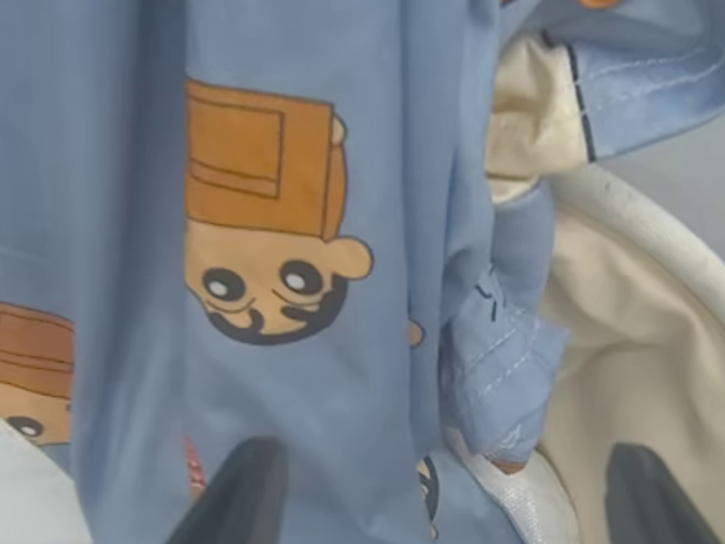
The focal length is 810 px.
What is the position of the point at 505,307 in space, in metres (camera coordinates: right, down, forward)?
(0.035, 0.009, 0.200)

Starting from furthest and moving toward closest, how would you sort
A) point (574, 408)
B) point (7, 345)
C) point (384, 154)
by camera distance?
point (574, 408)
point (7, 345)
point (384, 154)

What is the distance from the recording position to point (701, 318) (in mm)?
217

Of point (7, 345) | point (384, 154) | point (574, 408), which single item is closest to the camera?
point (384, 154)

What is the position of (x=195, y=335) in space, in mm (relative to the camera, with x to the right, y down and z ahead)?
(-35, 14, 176)

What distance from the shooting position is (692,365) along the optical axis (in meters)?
0.225

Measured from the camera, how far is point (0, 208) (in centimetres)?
18.1

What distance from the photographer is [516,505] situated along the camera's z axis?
11.35 inches

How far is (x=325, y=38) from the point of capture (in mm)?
141

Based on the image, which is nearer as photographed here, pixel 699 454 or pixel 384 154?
pixel 384 154

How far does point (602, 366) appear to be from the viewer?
0.869 feet

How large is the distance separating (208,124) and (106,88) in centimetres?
2.0

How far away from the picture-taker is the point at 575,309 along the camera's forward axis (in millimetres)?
250

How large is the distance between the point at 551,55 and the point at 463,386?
0.259 feet

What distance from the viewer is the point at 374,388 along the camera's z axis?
0.172 m

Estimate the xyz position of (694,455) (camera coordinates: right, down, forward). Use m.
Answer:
(0.098, 0.054, 0.228)

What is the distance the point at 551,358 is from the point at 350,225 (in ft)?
0.261

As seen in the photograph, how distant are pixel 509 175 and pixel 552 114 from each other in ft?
0.057

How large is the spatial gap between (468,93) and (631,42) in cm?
4.0

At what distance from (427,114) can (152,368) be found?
0.299 ft

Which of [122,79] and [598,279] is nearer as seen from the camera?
[122,79]

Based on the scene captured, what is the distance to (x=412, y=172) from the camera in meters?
0.155
